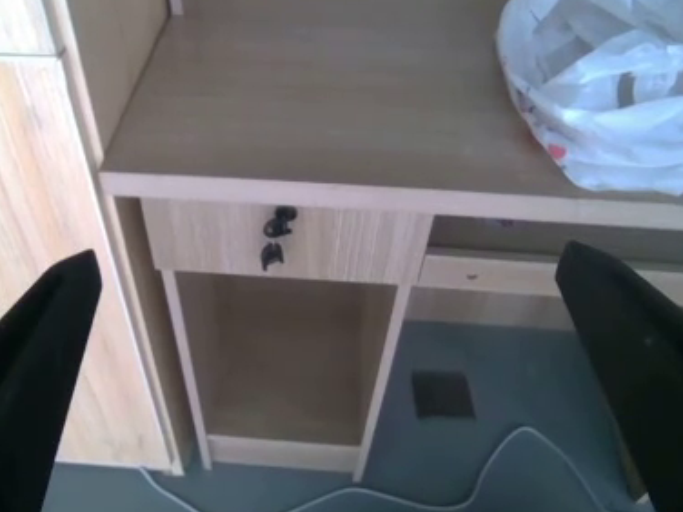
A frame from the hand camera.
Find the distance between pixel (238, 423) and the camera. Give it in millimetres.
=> 982 millimetres
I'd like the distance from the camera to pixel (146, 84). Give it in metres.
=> 0.650 metres
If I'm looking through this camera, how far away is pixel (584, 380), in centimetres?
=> 125.2 centimetres
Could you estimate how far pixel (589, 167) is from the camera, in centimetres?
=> 57.5 centimetres
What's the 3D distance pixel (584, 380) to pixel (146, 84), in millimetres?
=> 1020 millimetres
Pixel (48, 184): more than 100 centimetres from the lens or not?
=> nope
